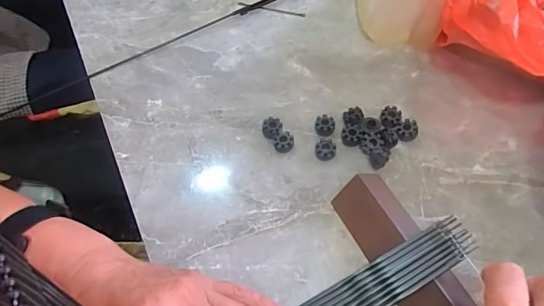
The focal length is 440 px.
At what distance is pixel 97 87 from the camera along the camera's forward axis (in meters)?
0.47

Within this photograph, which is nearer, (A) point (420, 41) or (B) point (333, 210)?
(B) point (333, 210)

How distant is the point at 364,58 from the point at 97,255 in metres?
0.32

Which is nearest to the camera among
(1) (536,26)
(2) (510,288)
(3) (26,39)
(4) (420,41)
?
(2) (510,288)

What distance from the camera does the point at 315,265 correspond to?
0.36 m

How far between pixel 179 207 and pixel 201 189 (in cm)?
2.5

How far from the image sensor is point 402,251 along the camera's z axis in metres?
0.33

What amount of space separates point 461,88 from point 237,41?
24.4cm

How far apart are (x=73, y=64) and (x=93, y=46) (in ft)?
0.71

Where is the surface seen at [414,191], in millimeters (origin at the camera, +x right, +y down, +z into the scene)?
(123, 33, 384)

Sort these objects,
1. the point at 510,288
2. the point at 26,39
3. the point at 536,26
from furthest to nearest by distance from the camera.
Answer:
the point at 26,39, the point at 536,26, the point at 510,288

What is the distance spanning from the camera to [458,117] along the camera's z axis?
1.384 ft

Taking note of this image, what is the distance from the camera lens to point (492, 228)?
1.183 feet

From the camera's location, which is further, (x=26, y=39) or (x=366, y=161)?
(x=26, y=39)

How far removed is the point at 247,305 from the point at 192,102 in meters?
0.22

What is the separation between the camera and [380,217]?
1.130 feet

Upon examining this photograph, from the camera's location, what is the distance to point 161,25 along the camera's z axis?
522mm

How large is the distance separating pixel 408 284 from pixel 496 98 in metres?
0.22

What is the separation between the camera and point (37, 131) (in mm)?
695

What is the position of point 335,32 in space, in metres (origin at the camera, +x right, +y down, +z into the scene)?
(0.072, -0.137, 0.493)

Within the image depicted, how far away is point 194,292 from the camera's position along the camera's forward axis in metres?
0.30

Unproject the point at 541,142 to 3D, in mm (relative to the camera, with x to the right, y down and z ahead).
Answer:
(245, -10, 399)

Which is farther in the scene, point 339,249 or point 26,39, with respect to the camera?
point 26,39
